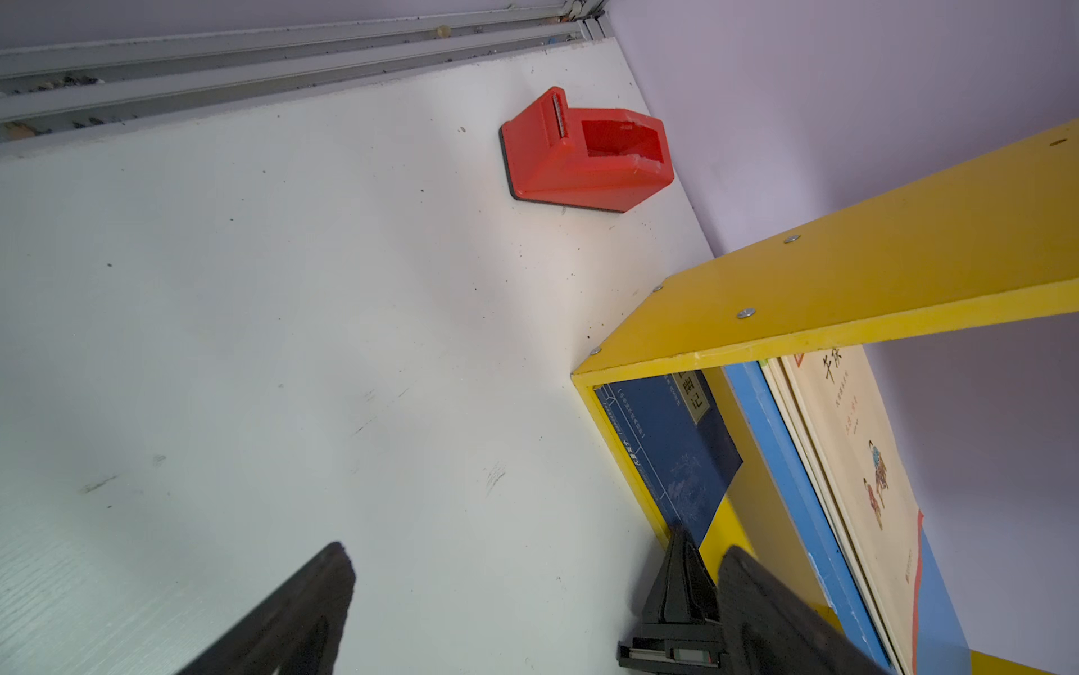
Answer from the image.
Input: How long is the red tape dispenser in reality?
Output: about 15.5 cm
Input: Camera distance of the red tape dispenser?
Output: about 30.0 cm
